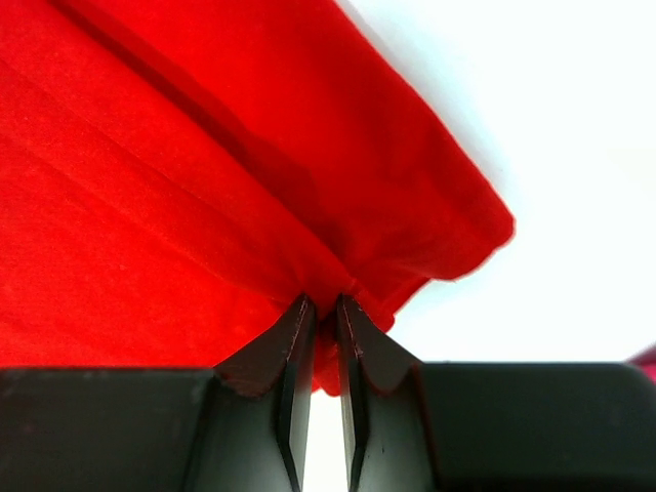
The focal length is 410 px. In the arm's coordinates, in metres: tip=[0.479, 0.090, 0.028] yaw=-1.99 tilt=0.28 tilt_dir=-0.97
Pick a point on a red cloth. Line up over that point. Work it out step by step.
Red cloth: pixel (212, 159)
Spot straight below the gripper: (324, 300)
Error right in the image ≈ -0.032 m
Error up in the image ≈ 0.052 m
Image right, in the arm's axes = (cos(yaw), sin(yaw)) = (cos(-1.99), sin(-1.99)) = (-0.407, -0.913)
Image up, in the arm's axes = (-sin(yaw), cos(yaw)) = (0.913, -0.407)
Move = error right · image right + error up · image up = -0.032 · (-0.407, -0.913) + 0.052 · (0.913, -0.407) = (0.060, 0.008) m
Goal = tip + move = (0.479, 0.090) + (0.060, 0.008) = (0.539, 0.098) m
Length of the move = √(0.060² + 0.008²) = 0.061 m
Already lined up (within 0.02 m)? 0.061 ≥ 0.02, so no
